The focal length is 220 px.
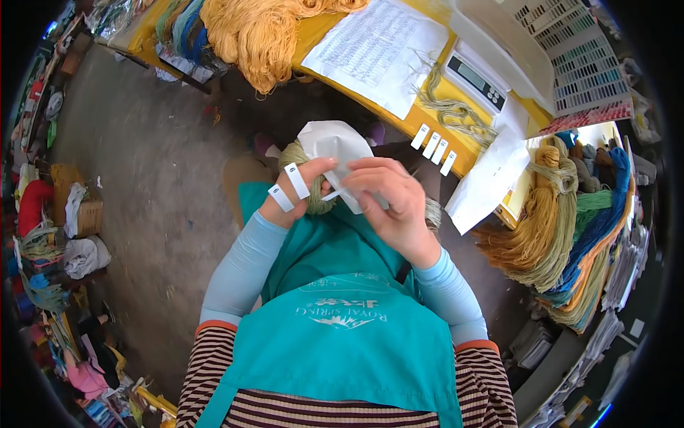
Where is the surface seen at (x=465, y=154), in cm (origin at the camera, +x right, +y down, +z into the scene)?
(24.3, -10.3, 34.4)

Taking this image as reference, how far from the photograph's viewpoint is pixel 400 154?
1.825 feet

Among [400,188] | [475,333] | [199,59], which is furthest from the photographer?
[199,59]

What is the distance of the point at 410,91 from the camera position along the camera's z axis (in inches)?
13.06

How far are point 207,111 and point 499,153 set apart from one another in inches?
49.01

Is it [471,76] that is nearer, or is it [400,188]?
[400,188]

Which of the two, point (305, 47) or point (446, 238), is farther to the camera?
point (446, 238)

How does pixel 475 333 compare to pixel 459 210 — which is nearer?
pixel 475 333

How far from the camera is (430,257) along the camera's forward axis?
26.1cm

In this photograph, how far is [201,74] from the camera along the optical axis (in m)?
0.77

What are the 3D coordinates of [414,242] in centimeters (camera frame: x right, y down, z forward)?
(9.4, 3.8, 24.5)

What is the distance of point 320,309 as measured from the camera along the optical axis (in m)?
0.24

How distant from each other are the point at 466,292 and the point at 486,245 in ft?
0.97

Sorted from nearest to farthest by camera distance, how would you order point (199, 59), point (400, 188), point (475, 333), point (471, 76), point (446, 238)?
point (400, 188) < point (475, 333) < point (471, 76) < point (199, 59) < point (446, 238)

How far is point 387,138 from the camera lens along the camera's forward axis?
0.94 meters

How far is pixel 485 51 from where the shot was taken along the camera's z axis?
0.851ft

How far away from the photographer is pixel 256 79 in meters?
0.34

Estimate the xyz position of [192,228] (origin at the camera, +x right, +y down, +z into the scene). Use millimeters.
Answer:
(-777, 105, 1023)

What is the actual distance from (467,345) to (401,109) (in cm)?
39.1

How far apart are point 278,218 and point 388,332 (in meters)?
0.21

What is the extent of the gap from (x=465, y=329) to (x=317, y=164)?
0.35 meters

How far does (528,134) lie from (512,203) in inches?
7.02

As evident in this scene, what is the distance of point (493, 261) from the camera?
1.592 feet
